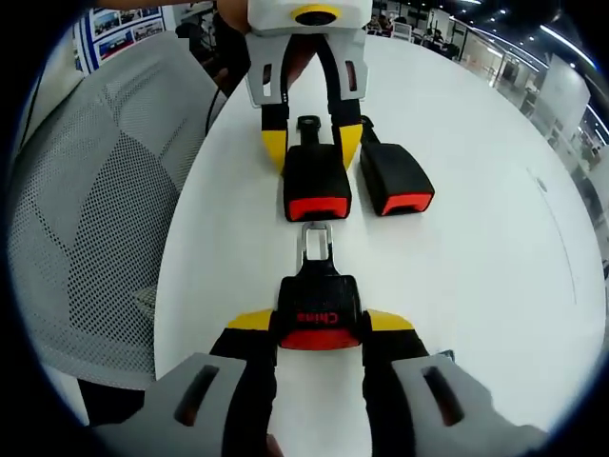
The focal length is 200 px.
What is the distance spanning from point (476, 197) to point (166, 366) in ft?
1.190

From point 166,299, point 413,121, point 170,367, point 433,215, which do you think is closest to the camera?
point 170,367

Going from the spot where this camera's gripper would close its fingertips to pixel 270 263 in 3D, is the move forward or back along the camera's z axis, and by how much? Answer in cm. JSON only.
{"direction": "forward", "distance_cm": 2.4}

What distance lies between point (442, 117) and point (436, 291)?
0.338m

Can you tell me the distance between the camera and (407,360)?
59 mm

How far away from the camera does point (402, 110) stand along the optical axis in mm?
280

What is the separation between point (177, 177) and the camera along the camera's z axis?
0.218 m

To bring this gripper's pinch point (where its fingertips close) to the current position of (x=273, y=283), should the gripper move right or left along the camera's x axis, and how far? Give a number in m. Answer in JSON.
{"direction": "left", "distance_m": 0.031}

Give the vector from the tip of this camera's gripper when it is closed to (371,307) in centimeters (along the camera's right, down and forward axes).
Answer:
(4.0, -0.5, 0.5)

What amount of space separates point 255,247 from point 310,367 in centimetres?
10.0

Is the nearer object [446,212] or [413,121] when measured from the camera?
[446,212]

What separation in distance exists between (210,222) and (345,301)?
0.134 meters

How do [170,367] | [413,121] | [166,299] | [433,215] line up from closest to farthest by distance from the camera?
[170,367]
[166,299]
[433,215]
[413,121]

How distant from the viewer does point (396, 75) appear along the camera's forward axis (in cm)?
38.4

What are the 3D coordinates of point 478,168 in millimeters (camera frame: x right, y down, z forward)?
(251, -88, 214)

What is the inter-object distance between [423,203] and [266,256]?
0.445 ft

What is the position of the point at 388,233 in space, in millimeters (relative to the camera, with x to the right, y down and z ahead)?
(66, 5, 161)

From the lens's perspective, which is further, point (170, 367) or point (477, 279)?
point (477, 279)

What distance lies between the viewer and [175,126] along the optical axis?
213 mm

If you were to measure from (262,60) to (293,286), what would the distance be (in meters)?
0.166

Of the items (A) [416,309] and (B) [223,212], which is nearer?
(A) [416,309]

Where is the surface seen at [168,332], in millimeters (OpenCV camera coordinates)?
(-114, 84, 116)

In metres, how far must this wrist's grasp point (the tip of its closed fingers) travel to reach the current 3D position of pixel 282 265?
0.048

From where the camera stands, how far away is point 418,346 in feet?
0.222

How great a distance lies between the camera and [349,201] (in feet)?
0.479

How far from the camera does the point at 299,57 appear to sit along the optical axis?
13.1cm

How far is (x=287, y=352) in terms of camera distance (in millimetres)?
116
